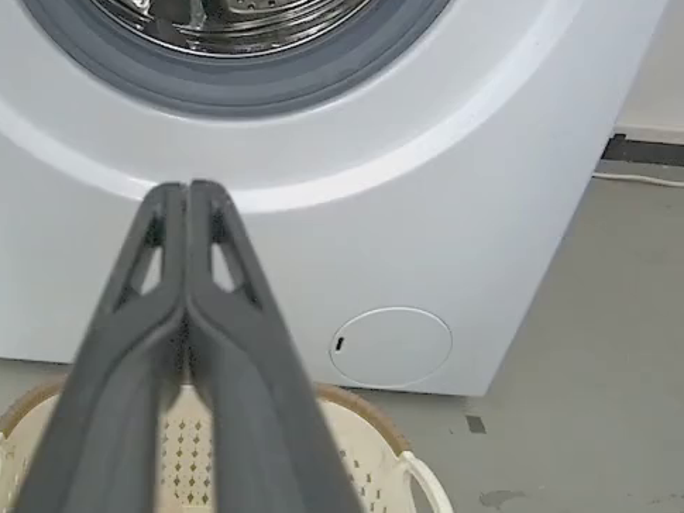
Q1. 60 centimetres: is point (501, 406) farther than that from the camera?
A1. Yes

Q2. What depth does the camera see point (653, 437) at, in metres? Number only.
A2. 0.804

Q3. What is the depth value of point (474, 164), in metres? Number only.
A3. 0.559

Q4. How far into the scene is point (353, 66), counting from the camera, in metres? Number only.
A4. 0.512

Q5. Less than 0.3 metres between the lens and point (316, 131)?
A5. No

